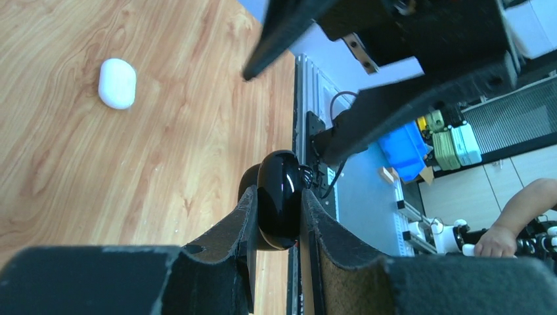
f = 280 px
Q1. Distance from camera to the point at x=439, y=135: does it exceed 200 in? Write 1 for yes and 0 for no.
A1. 0

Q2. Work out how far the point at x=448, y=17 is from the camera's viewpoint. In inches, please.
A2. about 6.2 in

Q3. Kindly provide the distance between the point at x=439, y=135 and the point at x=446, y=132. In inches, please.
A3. about 3.9 in

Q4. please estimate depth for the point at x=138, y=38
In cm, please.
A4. about 40.9 cm

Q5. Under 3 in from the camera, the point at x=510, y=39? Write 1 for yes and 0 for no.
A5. 0

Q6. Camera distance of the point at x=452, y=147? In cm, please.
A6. about 378.0 cm

